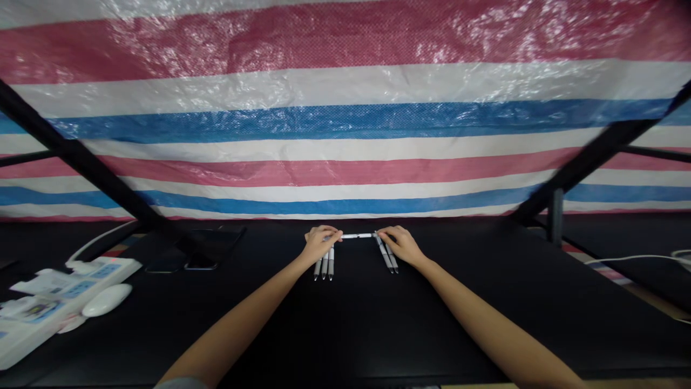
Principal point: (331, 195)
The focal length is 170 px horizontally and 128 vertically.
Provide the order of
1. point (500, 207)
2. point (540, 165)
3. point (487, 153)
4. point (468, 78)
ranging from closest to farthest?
point (468, 78), point (487, 153), point (540, 165), point (500, 207)

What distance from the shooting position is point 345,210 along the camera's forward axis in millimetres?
454

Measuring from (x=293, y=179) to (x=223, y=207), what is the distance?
248 millimetres

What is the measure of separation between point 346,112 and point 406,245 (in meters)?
0.362

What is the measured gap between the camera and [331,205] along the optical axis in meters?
0.436

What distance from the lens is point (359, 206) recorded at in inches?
17.35

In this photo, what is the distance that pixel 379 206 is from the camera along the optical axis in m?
0.443

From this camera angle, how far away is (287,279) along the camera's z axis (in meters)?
0.315

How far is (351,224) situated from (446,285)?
285mm

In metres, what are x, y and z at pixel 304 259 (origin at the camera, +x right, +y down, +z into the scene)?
(-0.056, 0.178, 0.355)

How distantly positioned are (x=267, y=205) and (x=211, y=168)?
0.162 metres

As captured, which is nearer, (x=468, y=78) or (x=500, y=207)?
(x=468, y=78)

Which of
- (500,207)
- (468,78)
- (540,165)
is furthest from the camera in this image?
(500,207)

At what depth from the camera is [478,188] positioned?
42.7 centimetres

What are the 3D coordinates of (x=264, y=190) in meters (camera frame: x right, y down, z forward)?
(-0.155, -0.015, 0.391)

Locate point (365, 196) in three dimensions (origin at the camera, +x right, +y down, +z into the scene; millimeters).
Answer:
(80, 4, 404)

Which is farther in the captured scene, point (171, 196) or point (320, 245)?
point (171, 196)

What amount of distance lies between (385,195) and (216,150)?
15.48 inches

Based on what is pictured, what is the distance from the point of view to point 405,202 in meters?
0.430

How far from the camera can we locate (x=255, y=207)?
0.444 metres

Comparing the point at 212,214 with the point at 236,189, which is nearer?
the point at 236,189

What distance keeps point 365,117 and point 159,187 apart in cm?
53.6

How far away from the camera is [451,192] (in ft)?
1.398
